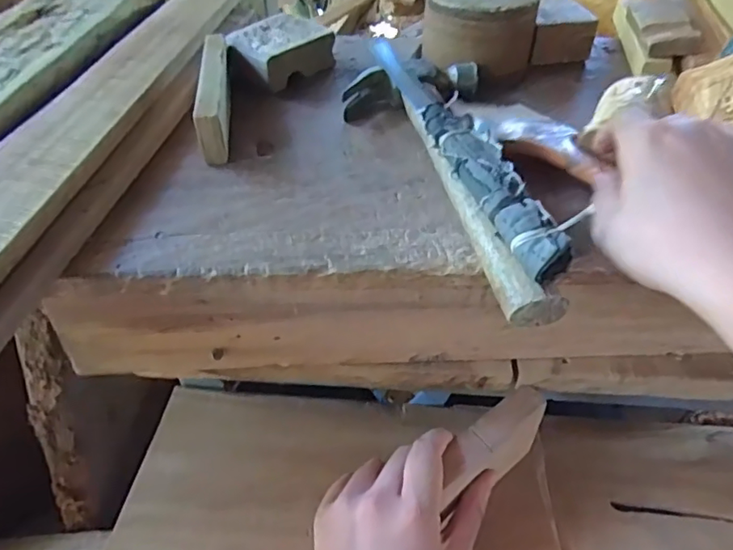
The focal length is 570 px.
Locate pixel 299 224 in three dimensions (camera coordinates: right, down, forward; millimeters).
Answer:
(-45, -34, 382)

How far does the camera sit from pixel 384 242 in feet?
1.22

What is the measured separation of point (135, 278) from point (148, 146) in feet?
0.41

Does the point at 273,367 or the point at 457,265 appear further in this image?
the point at 273,367

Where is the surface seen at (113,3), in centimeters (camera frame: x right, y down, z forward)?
(-24.2, -26.0, 54.2)

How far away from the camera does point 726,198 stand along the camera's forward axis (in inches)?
10.44

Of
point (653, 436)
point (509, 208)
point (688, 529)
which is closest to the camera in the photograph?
point (509, 208)

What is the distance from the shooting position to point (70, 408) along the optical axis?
2.506 feet

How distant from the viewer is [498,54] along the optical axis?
1.621ft

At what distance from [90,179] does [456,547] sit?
340mm

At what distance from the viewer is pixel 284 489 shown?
1.368ft

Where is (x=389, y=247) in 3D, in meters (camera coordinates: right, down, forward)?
(0.015, -0.018, 0.367)

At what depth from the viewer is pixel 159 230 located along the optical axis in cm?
37.8

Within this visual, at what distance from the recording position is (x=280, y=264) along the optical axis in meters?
0.36

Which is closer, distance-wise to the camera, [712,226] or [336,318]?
[712,226]

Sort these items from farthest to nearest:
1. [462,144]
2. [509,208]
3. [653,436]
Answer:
[653,436] > [462,144] > [509,208]

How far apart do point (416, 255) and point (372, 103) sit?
18.9cm

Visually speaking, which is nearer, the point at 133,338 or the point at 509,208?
the point at 509,208

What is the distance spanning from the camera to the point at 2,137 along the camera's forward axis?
1.299ft

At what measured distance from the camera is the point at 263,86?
505 mm

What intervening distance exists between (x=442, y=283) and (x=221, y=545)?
0.745ft

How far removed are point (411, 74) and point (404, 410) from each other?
0.28 metres

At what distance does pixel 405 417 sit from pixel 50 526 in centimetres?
87.9
